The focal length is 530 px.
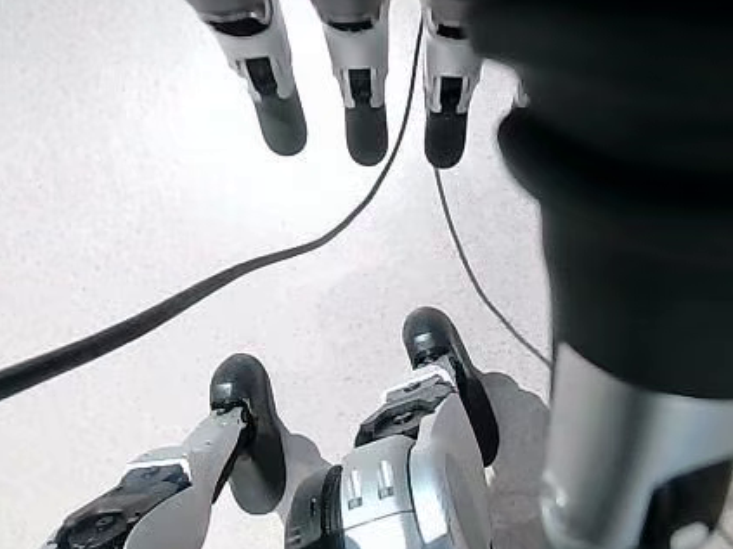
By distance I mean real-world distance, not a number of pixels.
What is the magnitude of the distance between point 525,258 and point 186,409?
44.8cm

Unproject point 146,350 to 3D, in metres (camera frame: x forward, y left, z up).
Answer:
(0.671, 0.273, -0.092)

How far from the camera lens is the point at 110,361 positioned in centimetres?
68.3

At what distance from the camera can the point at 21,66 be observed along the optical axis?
0.69 metres

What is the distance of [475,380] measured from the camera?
0.57 meters

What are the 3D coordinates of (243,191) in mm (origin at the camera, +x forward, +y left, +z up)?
(634, 144, 101)

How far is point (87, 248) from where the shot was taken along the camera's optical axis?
0.68 m

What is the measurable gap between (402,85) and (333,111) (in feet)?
0.27

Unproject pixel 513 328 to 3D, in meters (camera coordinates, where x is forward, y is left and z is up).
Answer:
(0.573, -0.163, -0.056)

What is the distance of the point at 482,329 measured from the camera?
583mm

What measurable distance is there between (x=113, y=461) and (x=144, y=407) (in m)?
0.09

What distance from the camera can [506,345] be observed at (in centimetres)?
57.7

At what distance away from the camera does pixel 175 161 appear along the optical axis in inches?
25.58

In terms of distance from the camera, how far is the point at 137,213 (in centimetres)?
66.3

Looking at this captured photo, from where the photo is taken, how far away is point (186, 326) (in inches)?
25.88

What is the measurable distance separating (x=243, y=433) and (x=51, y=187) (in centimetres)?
39.5

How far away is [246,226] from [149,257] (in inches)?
5.12

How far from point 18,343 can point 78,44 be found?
1.248 ft
